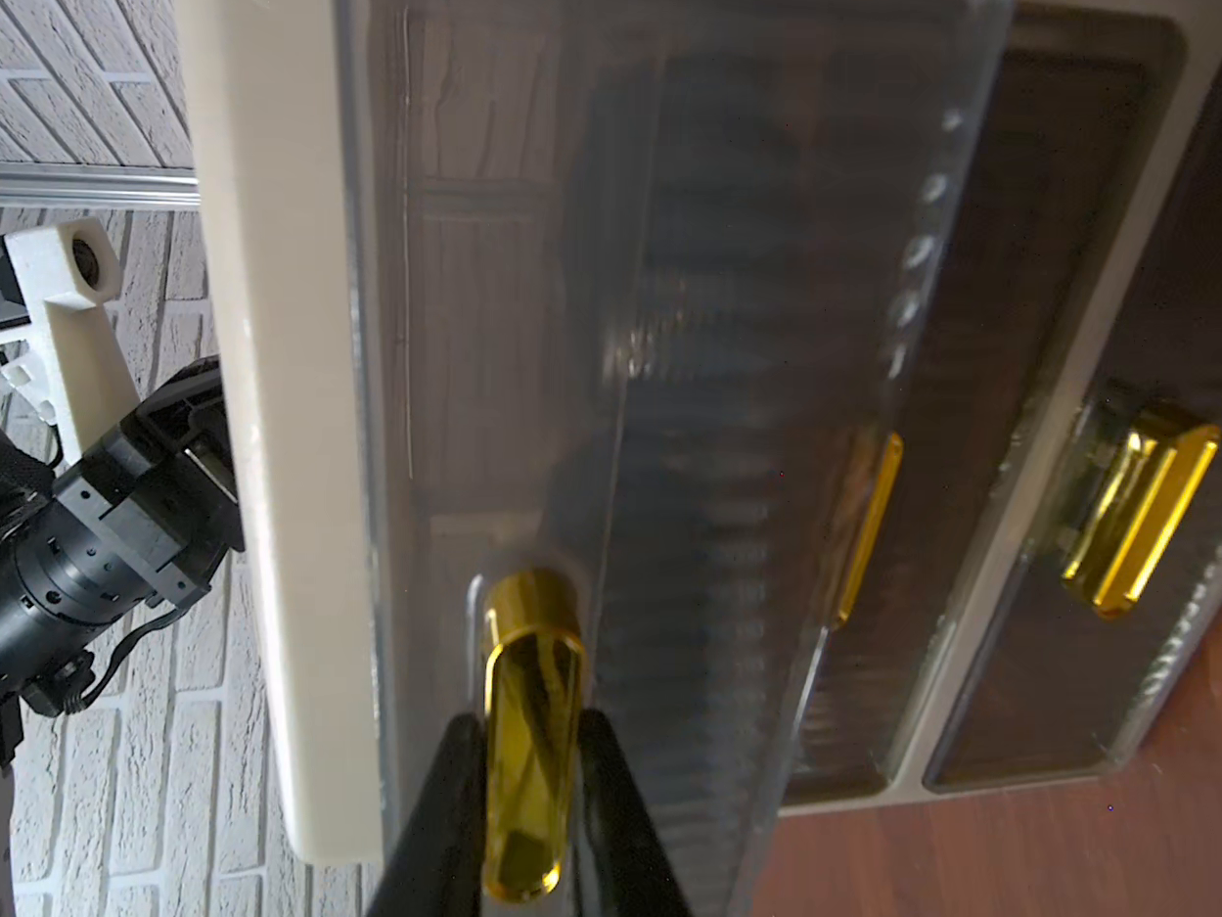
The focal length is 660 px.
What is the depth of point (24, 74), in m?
0.603
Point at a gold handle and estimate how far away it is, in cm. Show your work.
Pixel: (1168, 443)
Endpoints: (1085, 600), (1182, 410)
Apparent size = sqrt((1182 - 1085)^2 + (600 - 410)^2) = 213 px
True size: about 4.6 cm
Distance = focal length * true size / apparent size = 660 * 4.6 / 213 = 14.3 cm
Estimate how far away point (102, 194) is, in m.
0.713
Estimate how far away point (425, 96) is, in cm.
8.5
